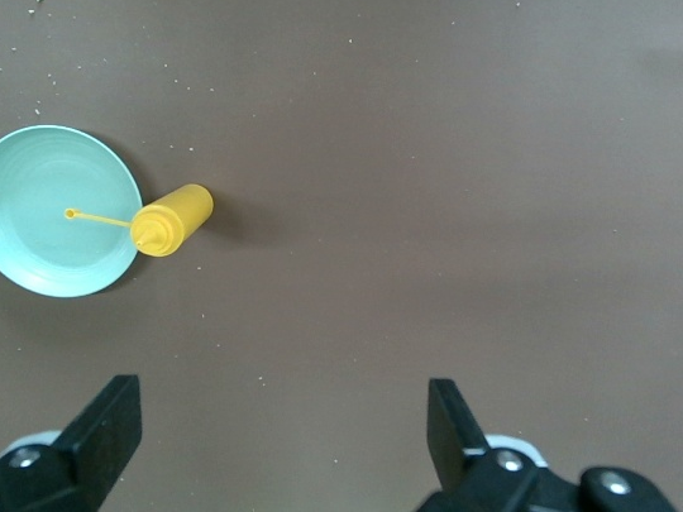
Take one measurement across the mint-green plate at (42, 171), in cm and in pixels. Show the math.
Real span ≈ 19.7 cm
Edges: (44, 294), (62, 127)
Apparent span = √((62 − 44)² + (294 − 127)²) = 168 px
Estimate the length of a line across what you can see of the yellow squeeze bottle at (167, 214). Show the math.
Real span ≈ 4.3 cm
Edges: (154, 201), (188, 236)
Apparent span = √((188 − 154)² + (236 − 201)²) = 49 px
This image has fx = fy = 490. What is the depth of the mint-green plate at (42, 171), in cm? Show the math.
Distance = focal length × real span / apparent span = 490 × 19.7 / 168 = 57.5 cm
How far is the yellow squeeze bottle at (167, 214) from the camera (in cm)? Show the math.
Distance = focal length × real span / apparent span = 490 × 4.3 / 49 = 43.0 cm
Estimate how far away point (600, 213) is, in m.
0.571
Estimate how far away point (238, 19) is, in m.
0.531
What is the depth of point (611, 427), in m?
0.625
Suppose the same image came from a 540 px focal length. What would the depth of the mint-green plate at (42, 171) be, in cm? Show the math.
Distance = focal length × real span / apparent span = 540 × 19.7 / 168 = 63.3 cm
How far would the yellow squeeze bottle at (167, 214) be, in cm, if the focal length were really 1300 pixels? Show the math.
Distance = focal length × real span / apparent span = 1300 × 4.3 / 49 = 114.1 cm
